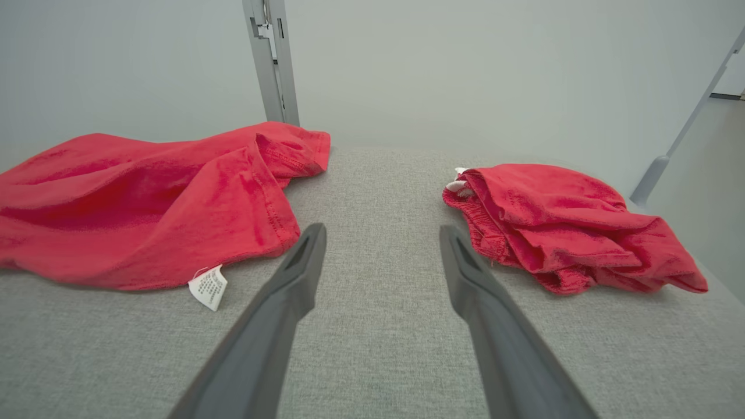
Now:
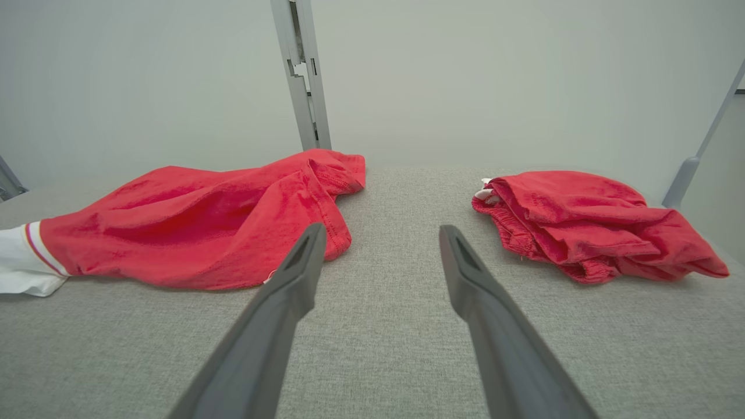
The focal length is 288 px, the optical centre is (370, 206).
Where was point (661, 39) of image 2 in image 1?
[647, 32]
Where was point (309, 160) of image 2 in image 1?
[257, 135]
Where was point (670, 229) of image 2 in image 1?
[653, 239]
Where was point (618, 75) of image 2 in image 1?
[601, 66]
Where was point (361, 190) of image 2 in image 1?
[321, 172]
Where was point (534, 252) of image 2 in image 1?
[506, 257]
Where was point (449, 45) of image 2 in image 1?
[432, 17]
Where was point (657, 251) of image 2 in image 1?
[639, 263]
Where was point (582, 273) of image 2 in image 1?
[556, 283]
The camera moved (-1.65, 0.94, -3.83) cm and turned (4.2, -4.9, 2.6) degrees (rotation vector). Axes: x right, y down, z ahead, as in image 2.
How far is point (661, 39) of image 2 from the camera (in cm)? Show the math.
Match in image 1: (647, 32)
Lens distortion: too large to triangulate
Depth ≈ 58.1 cm
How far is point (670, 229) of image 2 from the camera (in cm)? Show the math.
Match in image 1: (653, 239)
Lens distortion: too large to triangulate
Depth ≈ 21.4 cm
